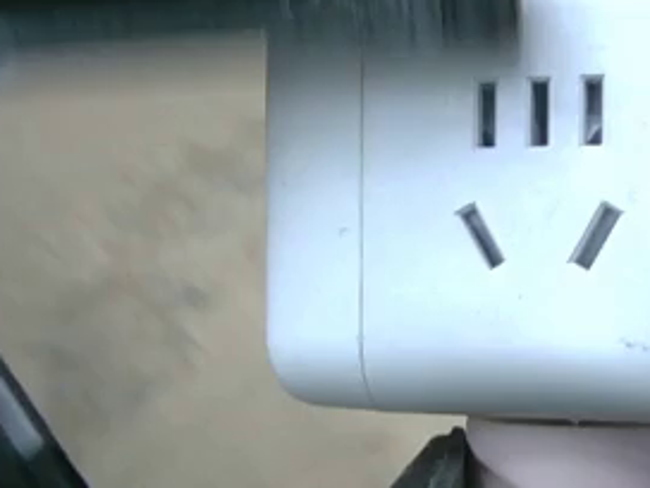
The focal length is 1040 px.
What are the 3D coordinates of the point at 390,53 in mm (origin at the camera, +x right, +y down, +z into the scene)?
(7, -20, 114)

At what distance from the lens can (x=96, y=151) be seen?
1.802 feet

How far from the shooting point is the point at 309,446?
39.8cm

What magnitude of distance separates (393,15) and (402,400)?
41 mm

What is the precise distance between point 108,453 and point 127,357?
4.2 cm

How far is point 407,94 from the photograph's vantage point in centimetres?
11.3

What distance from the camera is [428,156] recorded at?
111 mm

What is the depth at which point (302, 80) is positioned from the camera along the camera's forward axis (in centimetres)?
12.0

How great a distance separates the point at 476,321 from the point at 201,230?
0.38m

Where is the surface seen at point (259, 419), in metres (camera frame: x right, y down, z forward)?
(-0.023, 0.067, 0.416)

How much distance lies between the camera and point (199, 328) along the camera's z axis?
45.6 cm

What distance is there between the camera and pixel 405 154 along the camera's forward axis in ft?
0.37

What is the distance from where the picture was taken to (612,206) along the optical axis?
0.332ft

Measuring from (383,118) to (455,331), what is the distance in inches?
0.95

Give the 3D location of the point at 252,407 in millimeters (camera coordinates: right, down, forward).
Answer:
(-26, 63, 422)

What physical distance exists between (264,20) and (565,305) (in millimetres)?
42

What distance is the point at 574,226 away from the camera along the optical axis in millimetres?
103
